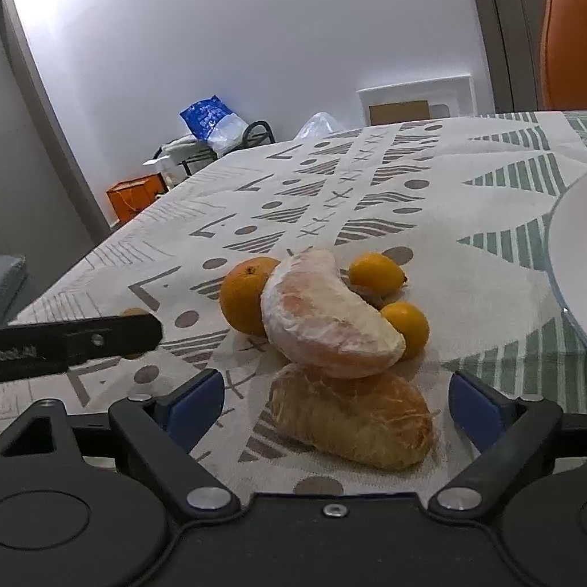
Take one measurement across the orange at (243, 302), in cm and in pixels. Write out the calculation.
Real size ≈ 3.8 cm
Edge pixels: (239, 330), (252, 258)
Size in pixels = √((252 - 239)² + (330 - 258)²) = 73 px
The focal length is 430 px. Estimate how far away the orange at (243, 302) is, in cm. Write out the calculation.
Depth = focal length × real size / size in pixels = 430 × 3.8 / 73 = 22.4 cm
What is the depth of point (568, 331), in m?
0.161
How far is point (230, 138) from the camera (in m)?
1.799
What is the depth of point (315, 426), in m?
0.155
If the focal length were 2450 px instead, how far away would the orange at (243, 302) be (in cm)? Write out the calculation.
Depth = focal length × real size / size in pixels = 2450 × 3.8 / 73 = 127.5 cm
